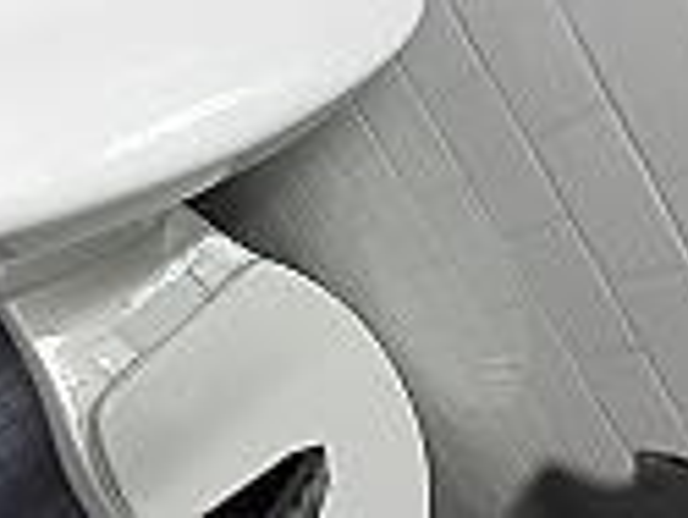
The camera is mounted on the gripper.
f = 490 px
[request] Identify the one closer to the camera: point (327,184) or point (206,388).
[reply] Point (206,388) is the nearer one.
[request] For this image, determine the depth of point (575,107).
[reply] Point (575,107) sits about 39.4 cm away.
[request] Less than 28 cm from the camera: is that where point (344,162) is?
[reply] No.
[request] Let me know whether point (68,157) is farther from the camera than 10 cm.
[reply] Yes.
